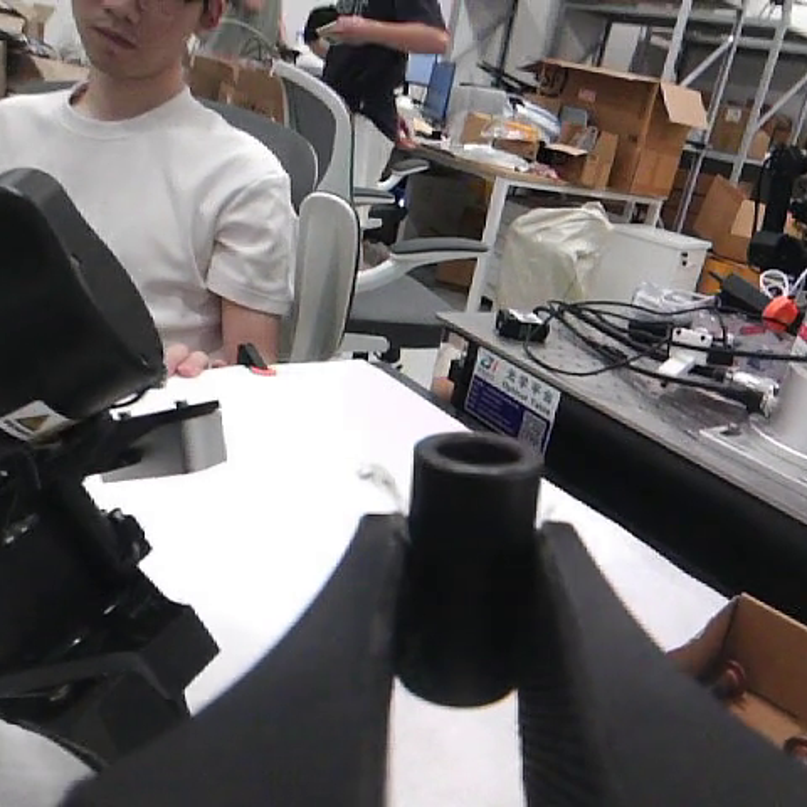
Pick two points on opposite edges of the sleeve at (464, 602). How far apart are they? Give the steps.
Physical size ≈ 3.7 cm
Opposite edges: (453, 707), (483, 435)
Apparent size = √((483 - 453)² + (707 - 435)²) = 274 px
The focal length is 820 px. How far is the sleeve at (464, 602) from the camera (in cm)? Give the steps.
Distance from the camera = focal length · physical size / apparent size = 820 · 3.7 / 274 = 11.1 cm
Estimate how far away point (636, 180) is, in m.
3.673
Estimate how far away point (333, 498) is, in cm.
56.1
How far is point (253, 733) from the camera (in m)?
0.066
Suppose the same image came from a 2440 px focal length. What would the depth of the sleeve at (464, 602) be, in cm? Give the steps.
Distance from the camera = focal length · physical size / apparent size = 2440 · 3.7 / 274 = 32.9 cm
